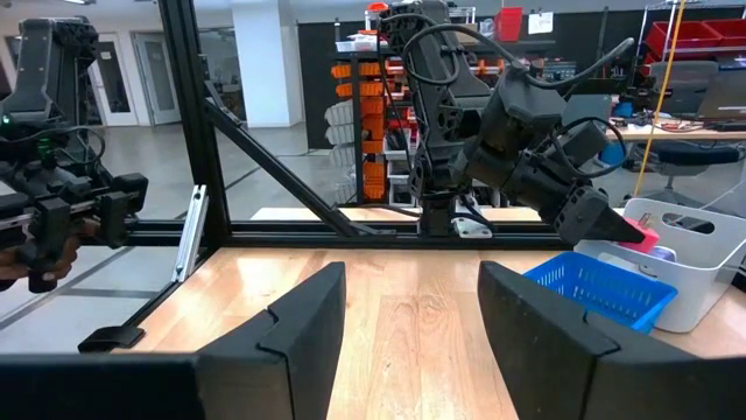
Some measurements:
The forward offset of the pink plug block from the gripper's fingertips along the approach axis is 10.8 inches.
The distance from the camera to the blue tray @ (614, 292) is 15.9 inches.
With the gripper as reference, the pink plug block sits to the right.
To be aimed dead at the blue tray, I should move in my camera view down.
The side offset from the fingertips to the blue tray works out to 9.8 inches right.
